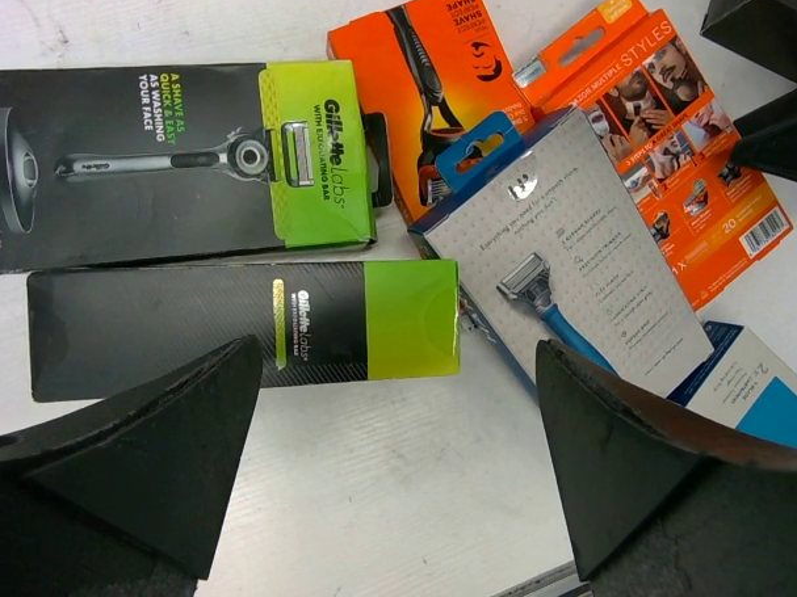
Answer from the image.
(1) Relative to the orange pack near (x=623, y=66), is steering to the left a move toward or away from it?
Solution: Away from
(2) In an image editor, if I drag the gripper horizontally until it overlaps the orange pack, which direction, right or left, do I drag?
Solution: Right
